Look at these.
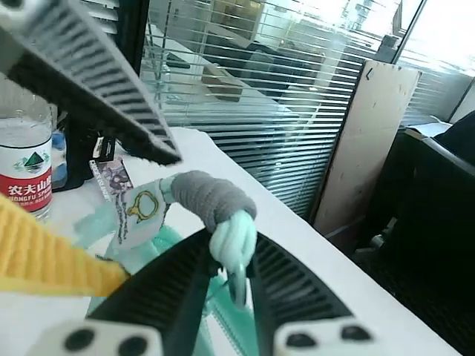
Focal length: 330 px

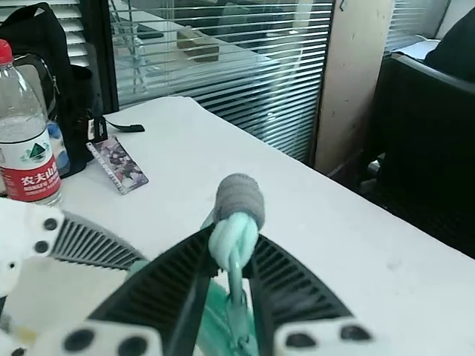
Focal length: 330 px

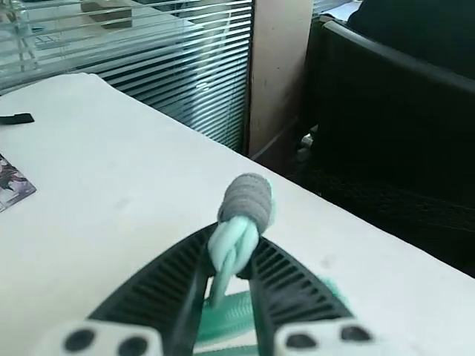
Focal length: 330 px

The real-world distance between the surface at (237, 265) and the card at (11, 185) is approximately 16.1 inches.
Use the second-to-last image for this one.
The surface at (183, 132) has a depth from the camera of 27.3 inches.
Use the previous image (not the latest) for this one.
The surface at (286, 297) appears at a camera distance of 3.7 inches.
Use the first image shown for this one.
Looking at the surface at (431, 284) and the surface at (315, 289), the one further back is the surface at (431, 284).
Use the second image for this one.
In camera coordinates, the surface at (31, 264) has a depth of 15.5 inches.
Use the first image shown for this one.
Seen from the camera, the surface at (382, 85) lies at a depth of 41.3 inches.
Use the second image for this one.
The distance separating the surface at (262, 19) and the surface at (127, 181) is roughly 25.5 inches.
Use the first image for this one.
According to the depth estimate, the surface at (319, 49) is 37.7 inches from the camera.
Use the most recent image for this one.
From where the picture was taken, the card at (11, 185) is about 16.2 inches away.
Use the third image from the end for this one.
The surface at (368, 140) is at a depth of 45.3 inches.
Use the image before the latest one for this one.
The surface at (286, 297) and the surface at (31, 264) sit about 15.9 inches from each other.
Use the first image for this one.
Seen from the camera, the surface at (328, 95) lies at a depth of 42.4 inches.
